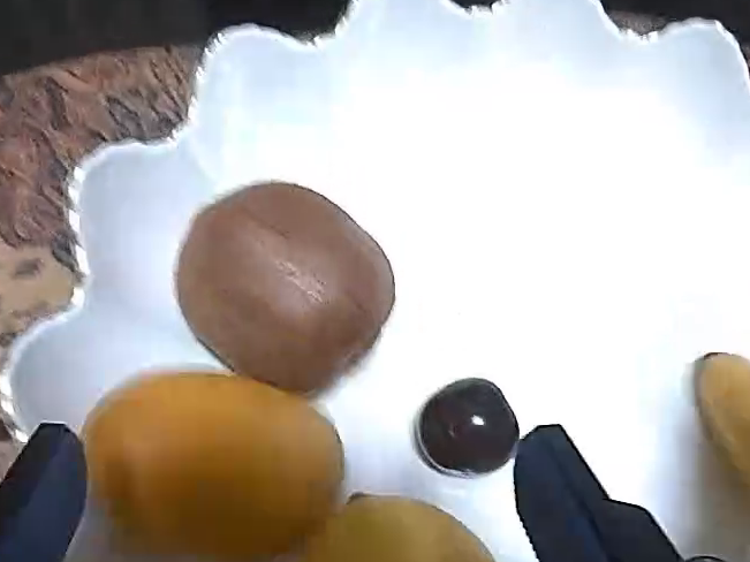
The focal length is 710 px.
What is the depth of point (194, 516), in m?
0.153
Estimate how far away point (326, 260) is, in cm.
19.0
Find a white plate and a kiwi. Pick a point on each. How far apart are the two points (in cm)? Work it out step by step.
White plate: at (539, 113), depth ≈ 24.4 cm
Kiwi: at (286, 286), depth ≈ 18.7 cm
Offset across the image ≈ 10.8 cm
Depth offset = 24.4 - 18.7 = 5.7 cm
Distance = √(offset across the image² + depth offset²) = √(10.8² + 5.7²) = 12.2 cm
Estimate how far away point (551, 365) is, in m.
0.221
